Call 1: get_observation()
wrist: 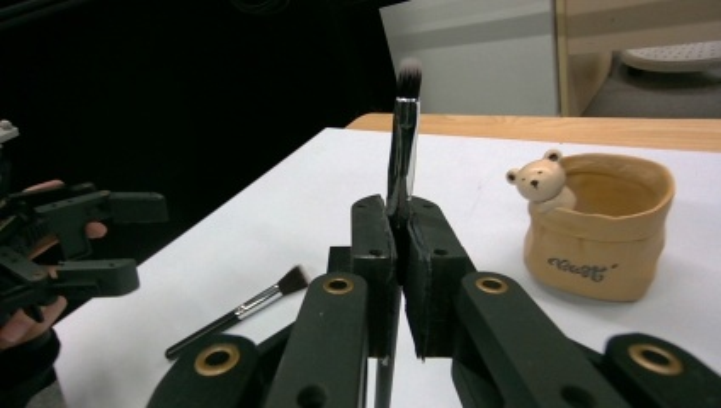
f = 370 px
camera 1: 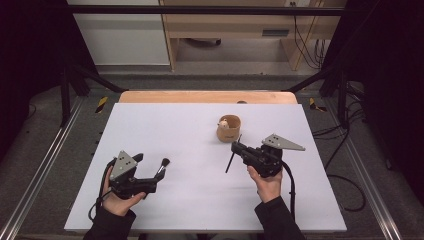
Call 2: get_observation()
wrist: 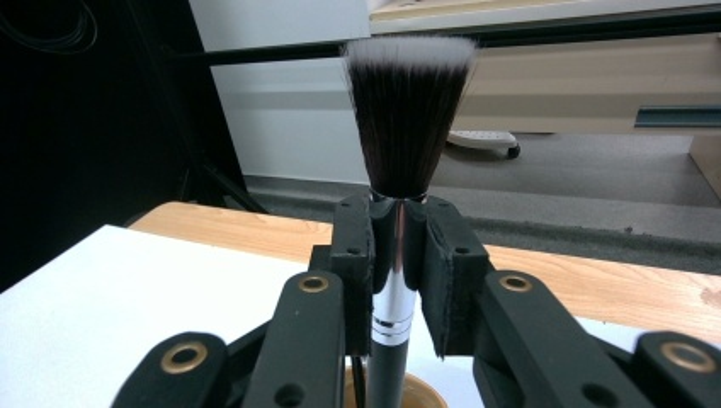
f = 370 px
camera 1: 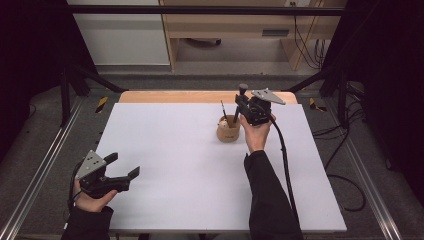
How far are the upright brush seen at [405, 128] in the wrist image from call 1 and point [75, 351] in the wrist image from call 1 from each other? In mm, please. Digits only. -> 471
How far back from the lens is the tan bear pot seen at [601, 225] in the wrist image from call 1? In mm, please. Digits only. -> 209
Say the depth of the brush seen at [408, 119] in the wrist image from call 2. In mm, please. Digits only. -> 81
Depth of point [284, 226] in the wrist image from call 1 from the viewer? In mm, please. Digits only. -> 459
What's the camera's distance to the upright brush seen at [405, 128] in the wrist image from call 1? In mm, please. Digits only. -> 92
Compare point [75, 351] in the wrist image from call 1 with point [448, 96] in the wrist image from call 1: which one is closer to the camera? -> point [75, 351] in the wrist image from call 1
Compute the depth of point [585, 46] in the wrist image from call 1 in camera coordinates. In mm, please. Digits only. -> 1271
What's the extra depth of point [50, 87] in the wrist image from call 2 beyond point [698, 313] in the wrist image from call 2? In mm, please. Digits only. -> 819
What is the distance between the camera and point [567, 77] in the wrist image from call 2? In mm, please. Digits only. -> 1165
